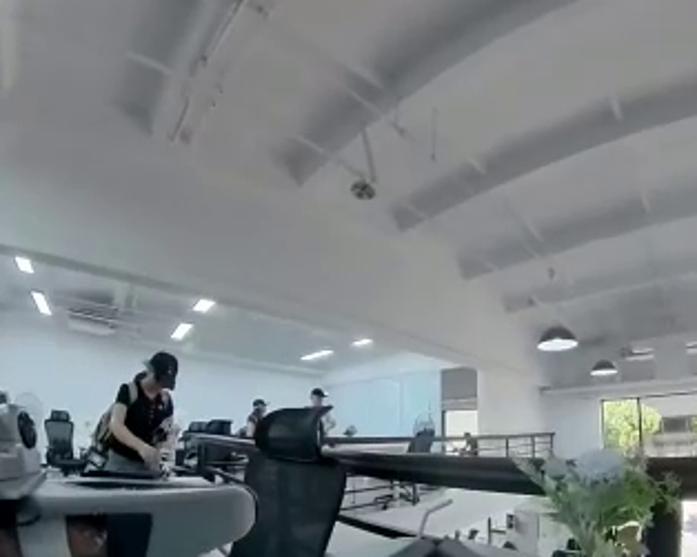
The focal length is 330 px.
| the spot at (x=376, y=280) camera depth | 420.9 cm |
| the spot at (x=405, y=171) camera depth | 365.2 cm |
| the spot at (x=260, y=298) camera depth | 343.7 cm |
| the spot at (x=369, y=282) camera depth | 415.1 cm |
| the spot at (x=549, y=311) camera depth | 515.0 cm |
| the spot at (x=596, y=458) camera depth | 28.9 cm |
